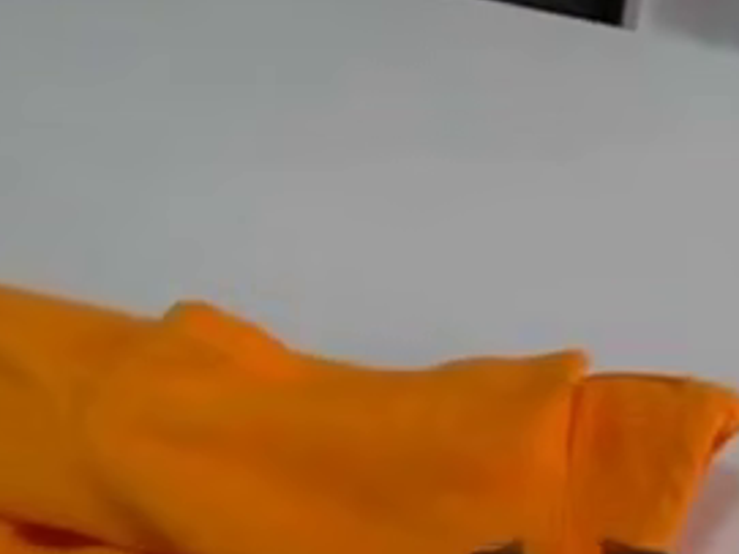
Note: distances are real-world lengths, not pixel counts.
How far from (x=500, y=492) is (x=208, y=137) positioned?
273 millimetres

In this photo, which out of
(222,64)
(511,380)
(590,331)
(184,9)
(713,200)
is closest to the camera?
(511,380)

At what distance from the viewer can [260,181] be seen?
445 millimetres

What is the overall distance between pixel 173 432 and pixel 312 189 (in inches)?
6.74

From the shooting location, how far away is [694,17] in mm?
1486

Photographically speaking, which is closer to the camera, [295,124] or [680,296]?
[680,296]

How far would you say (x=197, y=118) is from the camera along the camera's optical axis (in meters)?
0.495

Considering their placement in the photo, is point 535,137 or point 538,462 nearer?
point 538,462

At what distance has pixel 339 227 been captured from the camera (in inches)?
16.29

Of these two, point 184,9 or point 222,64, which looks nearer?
point 222,64

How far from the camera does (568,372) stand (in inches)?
12.22

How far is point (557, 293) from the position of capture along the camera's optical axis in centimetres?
37.5

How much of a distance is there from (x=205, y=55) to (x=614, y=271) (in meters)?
0.290

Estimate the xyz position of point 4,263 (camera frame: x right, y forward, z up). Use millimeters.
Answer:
(-143, 392, 4)

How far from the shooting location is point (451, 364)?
1.076 ft

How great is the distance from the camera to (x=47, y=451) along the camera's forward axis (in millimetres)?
294

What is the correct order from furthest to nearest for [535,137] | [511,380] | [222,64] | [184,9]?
[184,9]
[222,64]
[535,137]
[511,380]

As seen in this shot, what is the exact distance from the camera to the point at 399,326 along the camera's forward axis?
1.173 feet

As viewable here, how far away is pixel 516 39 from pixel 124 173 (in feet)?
0.890

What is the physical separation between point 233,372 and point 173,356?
0.068 feet

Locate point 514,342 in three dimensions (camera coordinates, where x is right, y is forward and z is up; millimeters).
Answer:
(57, 350, -26)

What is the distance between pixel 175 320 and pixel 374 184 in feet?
0.474

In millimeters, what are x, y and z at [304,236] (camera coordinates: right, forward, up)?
(-27, 407, 17)
